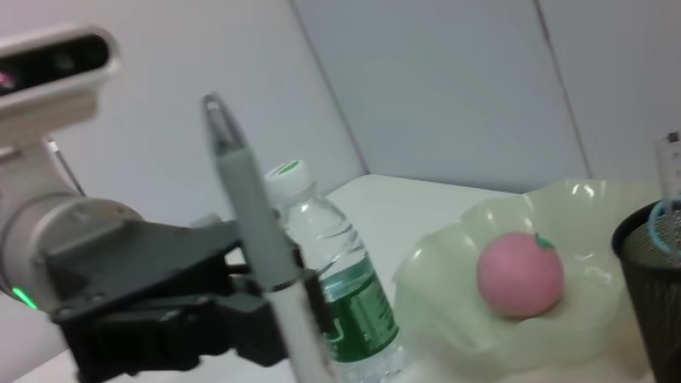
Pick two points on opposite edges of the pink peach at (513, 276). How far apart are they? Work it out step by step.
Actual span ≈ 6.1 cm
Opposite edges: (477, 276), (562, 276)
Span in the image = 562 − 477 = 85 px
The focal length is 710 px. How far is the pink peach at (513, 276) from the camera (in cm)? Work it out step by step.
Distance = focal length × actual span ÷ span in the image = 710 × 6.1 ÷ 85 = 51.0 cm
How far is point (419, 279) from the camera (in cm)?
56.9
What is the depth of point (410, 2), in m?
0.744
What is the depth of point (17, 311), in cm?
84.6
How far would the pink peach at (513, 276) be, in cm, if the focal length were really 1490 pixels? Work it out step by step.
Distance = focal length × actual span ÷ span in the image = 1490 × 6.1 ÷ 85 = 106.9 cm
